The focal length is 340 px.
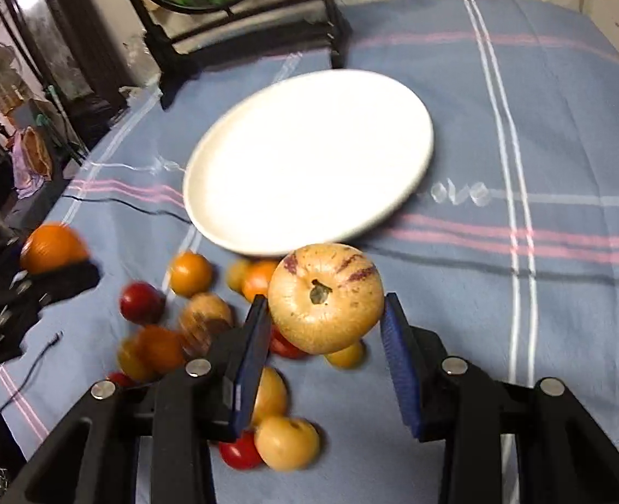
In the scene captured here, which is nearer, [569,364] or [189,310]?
[569,364]

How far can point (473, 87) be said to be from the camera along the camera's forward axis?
313 millimetres

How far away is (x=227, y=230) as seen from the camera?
307 millimetres

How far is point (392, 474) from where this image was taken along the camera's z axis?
172 millimetres

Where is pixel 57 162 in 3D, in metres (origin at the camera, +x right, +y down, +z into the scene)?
(-1.562, -0.497, 1.581)

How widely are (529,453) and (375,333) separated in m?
0.176

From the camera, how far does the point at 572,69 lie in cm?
27.4

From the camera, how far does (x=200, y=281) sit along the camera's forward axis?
28.3cm

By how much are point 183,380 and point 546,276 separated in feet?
0.773

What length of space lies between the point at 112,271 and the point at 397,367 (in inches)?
14.41

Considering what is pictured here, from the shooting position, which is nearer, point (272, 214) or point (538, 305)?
point (538, 305)

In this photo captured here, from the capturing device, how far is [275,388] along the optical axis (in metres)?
0.209

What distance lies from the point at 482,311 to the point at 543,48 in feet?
1.237

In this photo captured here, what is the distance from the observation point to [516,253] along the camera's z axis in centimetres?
21.5

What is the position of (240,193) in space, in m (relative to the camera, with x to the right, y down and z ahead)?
(-0.072, -0.059, 0.339)

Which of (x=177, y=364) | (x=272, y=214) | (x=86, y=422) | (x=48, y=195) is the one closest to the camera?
(x=86, y=422)

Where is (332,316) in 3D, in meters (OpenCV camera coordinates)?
(0.007, 0.020, 0.103)

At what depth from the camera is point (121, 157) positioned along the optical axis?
1.599 feet

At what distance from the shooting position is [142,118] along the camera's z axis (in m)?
0.547

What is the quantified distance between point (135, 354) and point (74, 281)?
0.117 m

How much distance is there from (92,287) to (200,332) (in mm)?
84

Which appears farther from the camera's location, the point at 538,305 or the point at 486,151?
the point at 486,151

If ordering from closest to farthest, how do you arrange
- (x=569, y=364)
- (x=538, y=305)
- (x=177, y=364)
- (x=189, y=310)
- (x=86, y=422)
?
(x=86, y=422)
(x=569, y=364)
(x=538, y=305)
(x=177, y=364)
(x=189, y=310)
